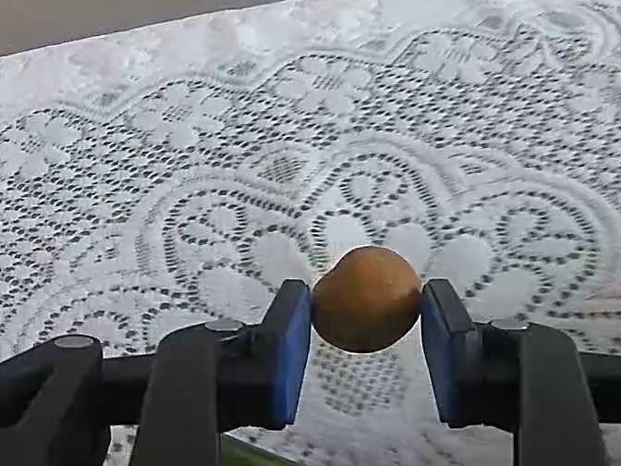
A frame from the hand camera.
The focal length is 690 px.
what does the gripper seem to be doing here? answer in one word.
grasping

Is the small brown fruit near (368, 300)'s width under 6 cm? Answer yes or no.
yes

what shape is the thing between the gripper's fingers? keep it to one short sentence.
it's roughly round, with a slight bump on top.

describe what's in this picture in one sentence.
a black gripper with blue pads is holding a small, round, brownish-orange object above a white lace tablecloth.

